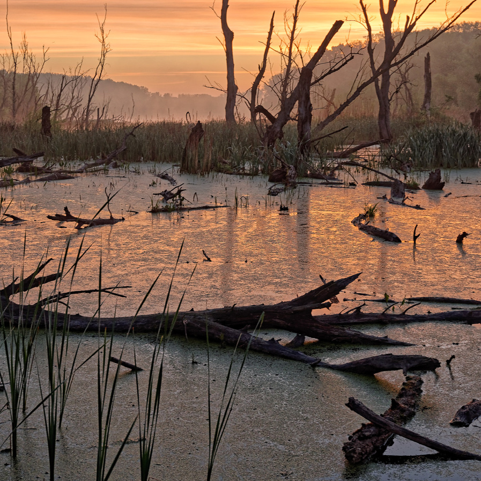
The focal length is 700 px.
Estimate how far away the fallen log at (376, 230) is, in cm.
477.0
